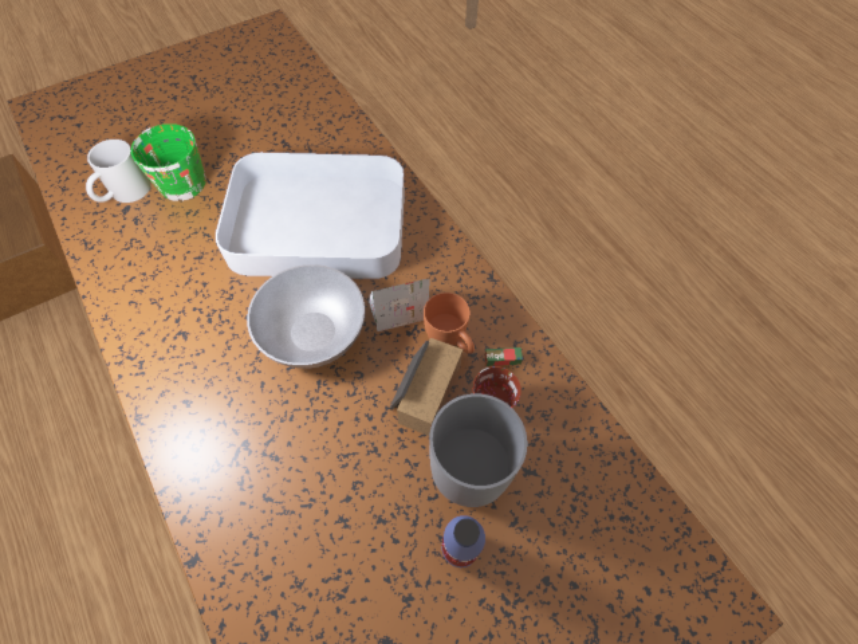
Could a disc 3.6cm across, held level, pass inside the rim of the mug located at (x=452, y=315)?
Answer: yes
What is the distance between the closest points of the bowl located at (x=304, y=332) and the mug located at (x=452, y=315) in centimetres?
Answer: 9.1
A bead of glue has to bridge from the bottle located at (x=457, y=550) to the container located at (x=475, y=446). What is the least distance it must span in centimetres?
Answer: 2.6
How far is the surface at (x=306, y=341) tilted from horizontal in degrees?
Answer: 0
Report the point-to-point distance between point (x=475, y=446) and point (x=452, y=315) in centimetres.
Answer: 22.1
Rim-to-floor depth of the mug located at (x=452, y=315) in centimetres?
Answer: 5.6
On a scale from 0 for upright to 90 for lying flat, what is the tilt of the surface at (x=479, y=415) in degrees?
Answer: 2
